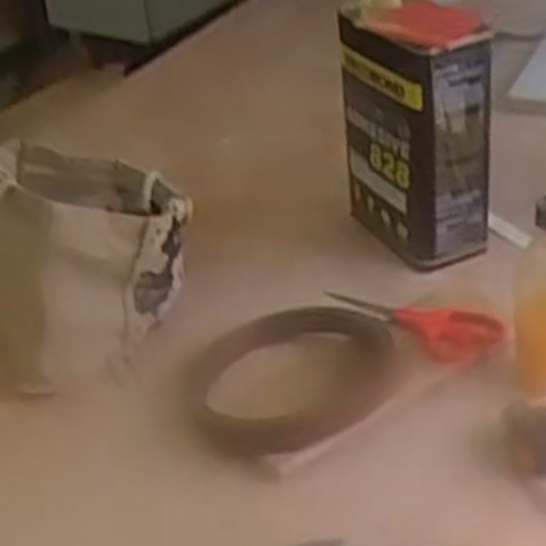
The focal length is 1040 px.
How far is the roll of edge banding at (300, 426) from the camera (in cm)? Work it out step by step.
Endpoints: (192, 416), (393, 336)
Actual size ~ 19.2 cm
Apparent size = sqrt((393 - 192)**2 + (416 - 336)**2) = 216 px
Depth = focal length * actual size / apparent size = 1040 * 19.2 / 216 = 92.4 cm
